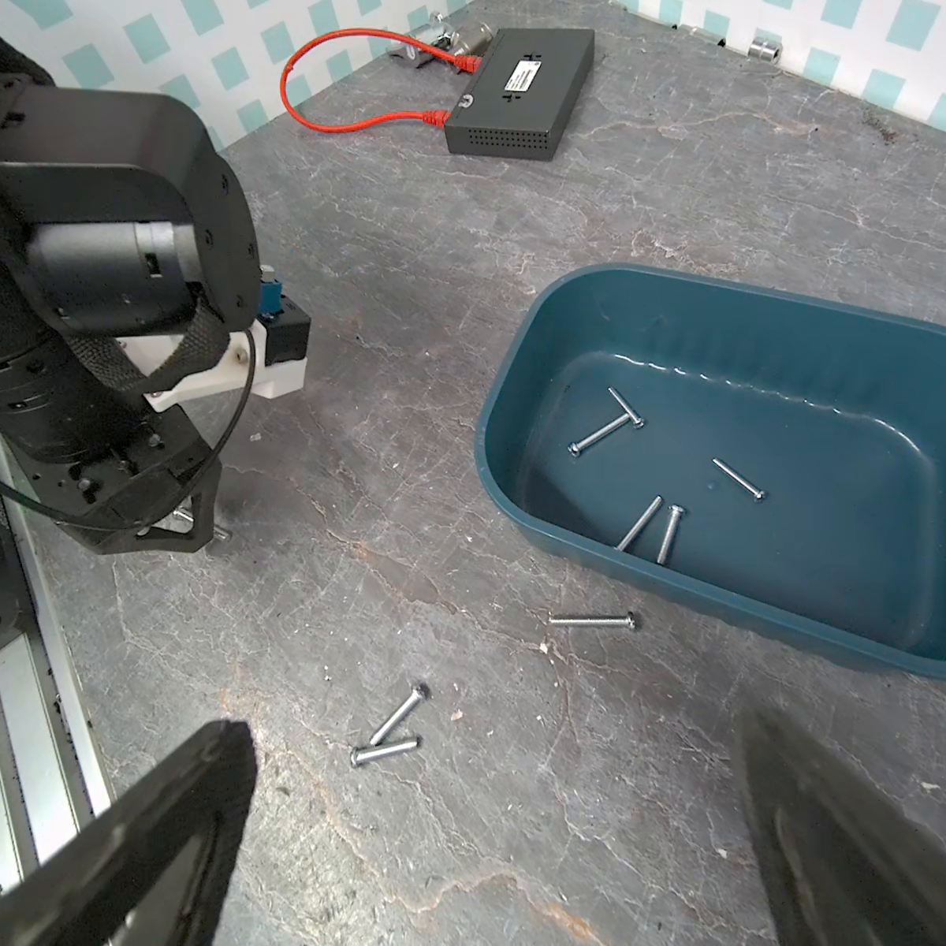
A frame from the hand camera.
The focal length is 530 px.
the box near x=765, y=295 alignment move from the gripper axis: Right 14.8 cm, up 3.2 cm
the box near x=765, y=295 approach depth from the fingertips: 23.8 cm
